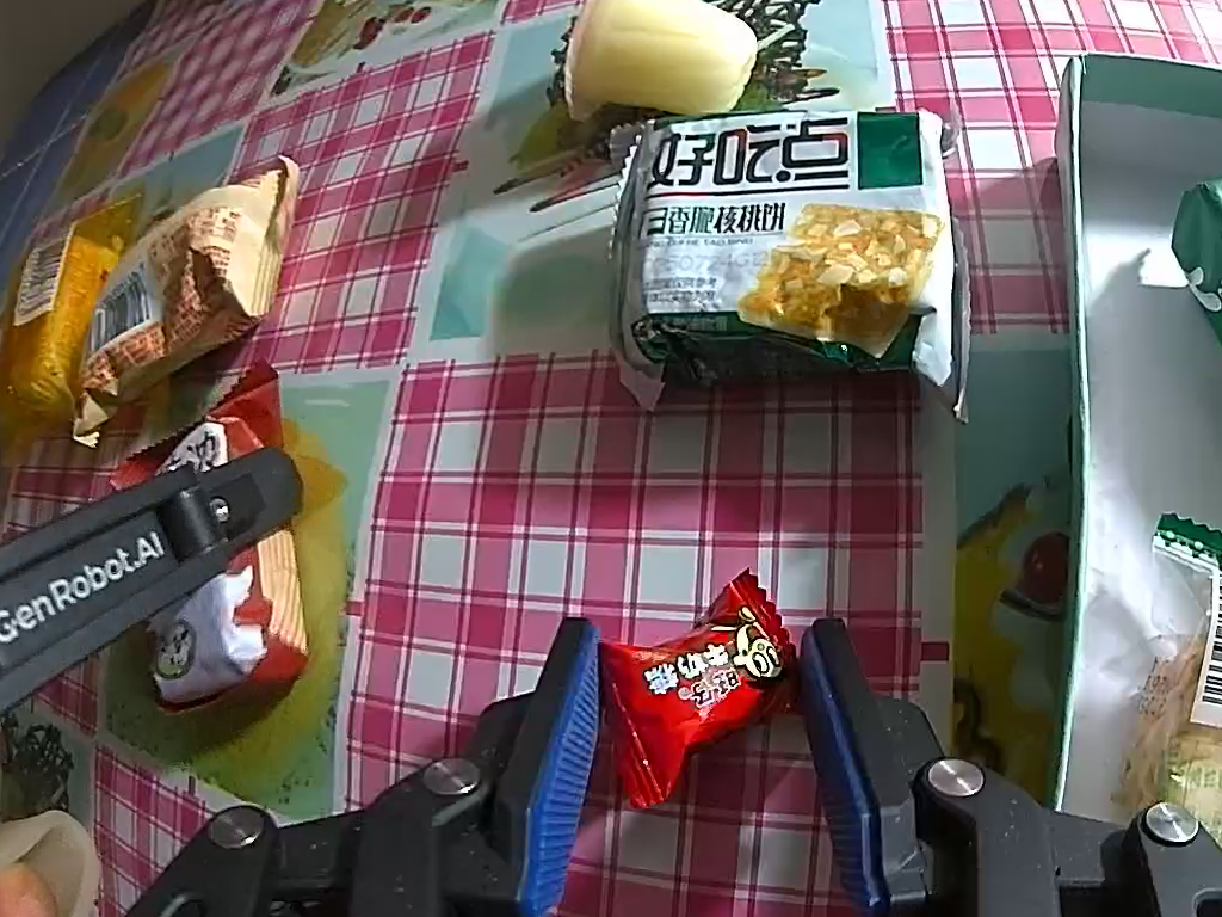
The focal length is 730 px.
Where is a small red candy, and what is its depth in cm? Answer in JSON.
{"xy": [698, 685], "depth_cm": 11.2}
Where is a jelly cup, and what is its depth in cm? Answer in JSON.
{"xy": [656, 41], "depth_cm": 14.8}
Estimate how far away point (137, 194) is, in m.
0.26
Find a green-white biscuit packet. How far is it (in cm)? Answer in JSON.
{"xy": [788, 250], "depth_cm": 12.2}
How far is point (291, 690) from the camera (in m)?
0.15
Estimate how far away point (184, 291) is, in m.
0.16
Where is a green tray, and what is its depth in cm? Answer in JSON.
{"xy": [1080, 321], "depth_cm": 10.1}
